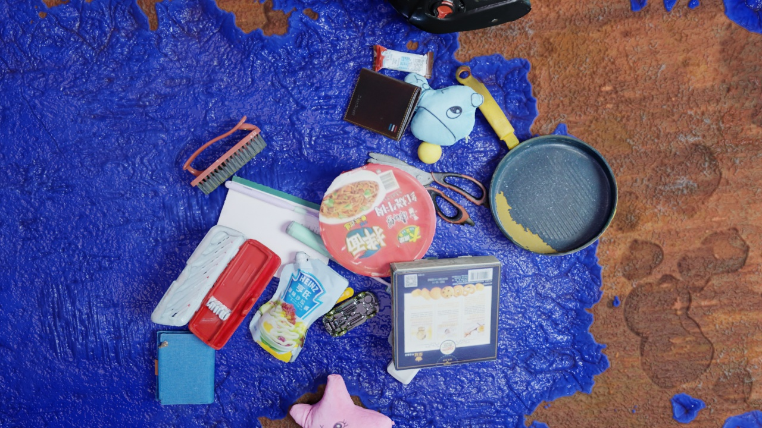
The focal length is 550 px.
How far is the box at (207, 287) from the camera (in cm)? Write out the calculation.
Edges: (252, 239), (190, 331)
True size across the view ≈ 19.1 cm
Size in pixels = √((252 − 190)² + (331 − 239)²) = 111 px
Depth = focal length × true size / size in pixels = 550 × 19.1 / 111 = 94.6 cm
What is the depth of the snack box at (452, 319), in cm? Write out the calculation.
Edges: (445, 258), (445, 365)
True size across the view ≈ 17.9 cm
Size in pixels = 365 − 258 = 107 px
Depth = focal length × true size / size in pixels = 550 × 17.9 / 107 = 92.0 cm
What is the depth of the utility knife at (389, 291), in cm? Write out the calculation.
Edges: (435, 256), (389, 344)
True size across the view ≈ 17.5 cm
Size in pixels = √((435 − 389)² + (344 − 256)²) = 99 px
Depth = focal length × true size / size in pixels = 550 × 17.5 / 99 = 97.2 cm
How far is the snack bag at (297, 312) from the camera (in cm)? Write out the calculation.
Edges: (326, 264), (264, 349)
True size across the view ≈ 18.4 cm
Size in pixels = √((326 − 264)² + (349 − 264)²) = 105 px
Depth = focal length × true size / size in pixels = 550 × 18.4 / 105 = 96.4 cm
